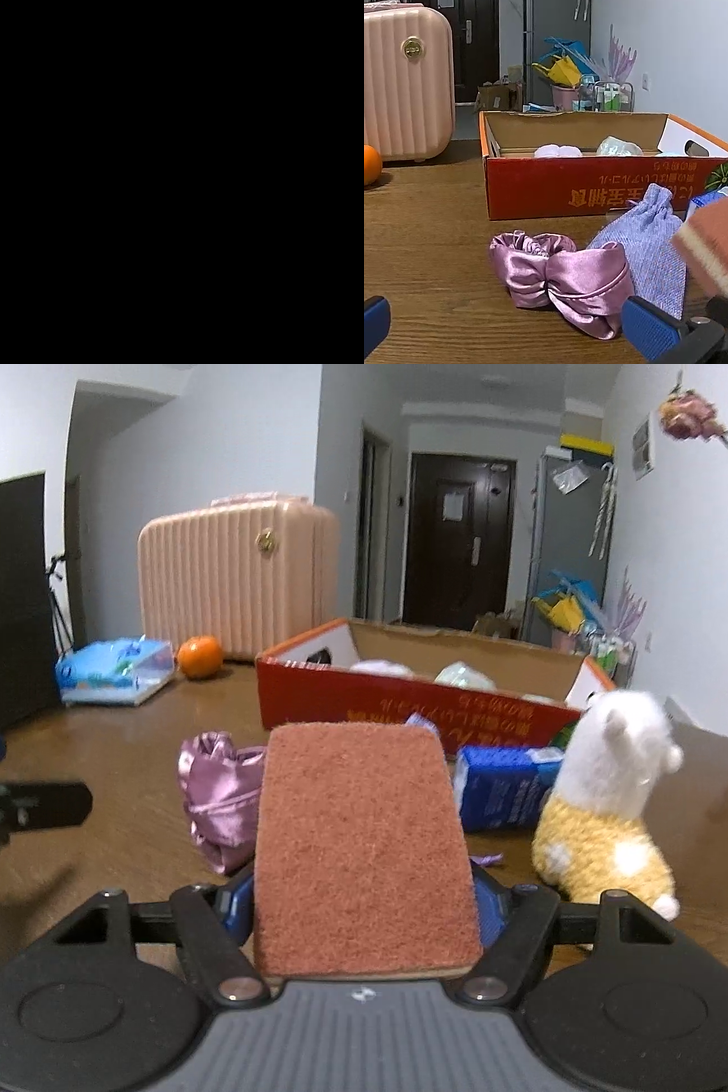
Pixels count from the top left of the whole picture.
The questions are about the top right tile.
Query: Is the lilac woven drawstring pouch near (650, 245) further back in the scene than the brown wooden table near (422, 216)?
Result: no
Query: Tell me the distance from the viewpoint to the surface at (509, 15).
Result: 439.0 cm
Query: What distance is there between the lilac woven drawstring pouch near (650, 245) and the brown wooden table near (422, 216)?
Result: 24.6 cm
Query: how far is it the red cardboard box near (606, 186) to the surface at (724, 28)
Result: 113.5 cm
